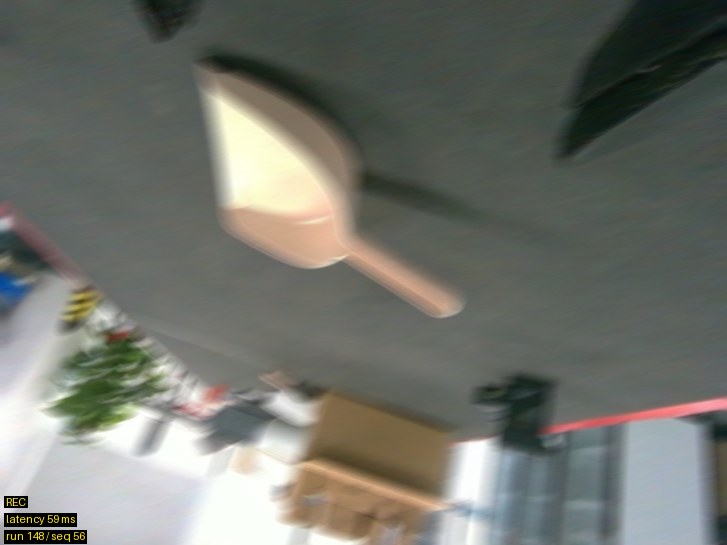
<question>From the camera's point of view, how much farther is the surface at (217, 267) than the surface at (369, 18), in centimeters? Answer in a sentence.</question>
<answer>The surface at (217, 267) is 54.4 cm farther back.</answer>
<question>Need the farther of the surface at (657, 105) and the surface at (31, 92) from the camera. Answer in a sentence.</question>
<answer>The surface at (31, 92) is farther.</answer>
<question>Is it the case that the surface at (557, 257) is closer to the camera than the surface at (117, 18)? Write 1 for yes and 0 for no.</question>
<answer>0</answer>
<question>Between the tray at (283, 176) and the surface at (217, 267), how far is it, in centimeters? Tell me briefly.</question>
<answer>roughly 40.2 cm</answer>
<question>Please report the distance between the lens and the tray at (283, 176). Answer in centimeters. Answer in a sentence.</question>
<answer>I'd say 50.0 cm.</answer>
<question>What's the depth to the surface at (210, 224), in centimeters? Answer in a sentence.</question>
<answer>It's 68.3 cm away.</answer>
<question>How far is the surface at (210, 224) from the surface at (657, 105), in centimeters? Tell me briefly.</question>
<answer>Around 66.2 cm, point to point.</answer>
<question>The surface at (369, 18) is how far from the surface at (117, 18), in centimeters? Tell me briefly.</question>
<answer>About 22.0 cm, straight-line.</answer>
